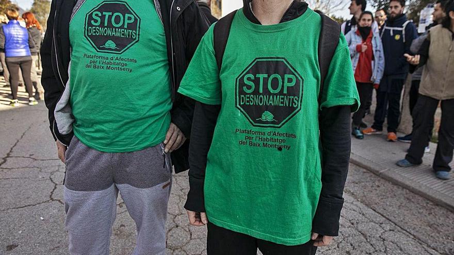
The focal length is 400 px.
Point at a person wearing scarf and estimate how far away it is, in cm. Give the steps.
Position in the image: (365, 65)
Opposite edges: (362, 138), (367, 11)
Size in pixels = √((367 - 362)² + (138 - 11)²) = 127 px
Real size ≈ 154.0 cm
Depth = focal length × real size / size in pixels = 400 × 154.0 / 127 = 485.0 cm
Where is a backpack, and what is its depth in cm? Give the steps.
Position in the image: (323, 43)
Opposite edges: (214, 36), (336, 47)
Size in pixels = √((336 - 214)² + (47 - 36)²) = 122 px
Real size ≈ 39.4 cm
Depth = focal length × real size / size in pixels = 400 × 39.4 / 122 = 129.2 cm
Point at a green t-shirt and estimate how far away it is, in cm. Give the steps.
Position in the image: (267, 124)
Opposite edges: (259, 238), (273, 26)
Size in pixels = √((273 - 259)² + (238 - 26)²) = 212 px
Real size ≈ 71.6 cm
Depth = focal length × real size / size in pixels = 400 × 71.6 / 212 = 135.1 cm
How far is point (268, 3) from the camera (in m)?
1.329
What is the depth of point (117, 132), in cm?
157.2
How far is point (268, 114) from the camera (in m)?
1.334
